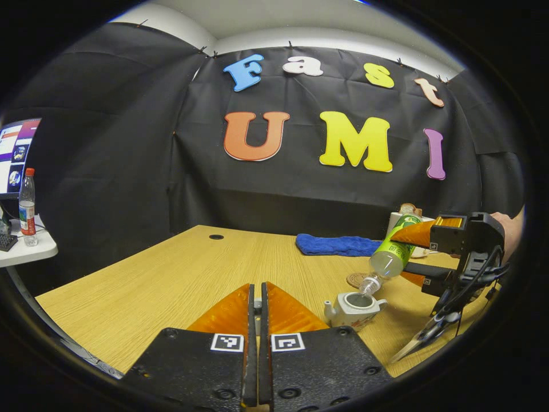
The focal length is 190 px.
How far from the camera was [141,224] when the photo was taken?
66.8cm

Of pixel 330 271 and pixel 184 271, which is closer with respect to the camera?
pixel 184 271

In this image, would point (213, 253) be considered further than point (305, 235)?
No

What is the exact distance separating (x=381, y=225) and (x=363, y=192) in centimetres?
19.3

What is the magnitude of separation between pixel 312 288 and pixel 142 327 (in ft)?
1.05

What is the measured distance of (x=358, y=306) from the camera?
0.18 m

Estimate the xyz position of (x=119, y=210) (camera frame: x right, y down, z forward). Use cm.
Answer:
(-64.5, 1.9, 56.1)

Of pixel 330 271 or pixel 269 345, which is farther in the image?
pixel 330 271

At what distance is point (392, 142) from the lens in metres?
0.70

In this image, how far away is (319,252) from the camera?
554mm

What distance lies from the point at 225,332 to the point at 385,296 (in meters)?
0.37

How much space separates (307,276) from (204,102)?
1.05 meters

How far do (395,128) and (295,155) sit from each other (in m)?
0.56

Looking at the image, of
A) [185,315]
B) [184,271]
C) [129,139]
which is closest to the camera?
[185,315]

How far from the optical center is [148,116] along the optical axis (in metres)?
0.62

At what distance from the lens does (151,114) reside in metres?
0.63

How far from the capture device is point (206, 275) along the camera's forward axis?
13.61 inches

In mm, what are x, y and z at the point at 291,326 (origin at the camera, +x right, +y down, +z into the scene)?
(12, 75, 80)

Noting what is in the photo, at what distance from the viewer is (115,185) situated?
53.4 centimetres

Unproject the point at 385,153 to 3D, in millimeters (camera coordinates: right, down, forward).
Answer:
(525, -276, 709)

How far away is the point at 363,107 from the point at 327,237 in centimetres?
75.1

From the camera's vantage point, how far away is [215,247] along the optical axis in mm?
540

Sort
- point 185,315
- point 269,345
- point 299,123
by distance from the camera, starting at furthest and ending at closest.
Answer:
point 299,123
point 185,315
point 269,345
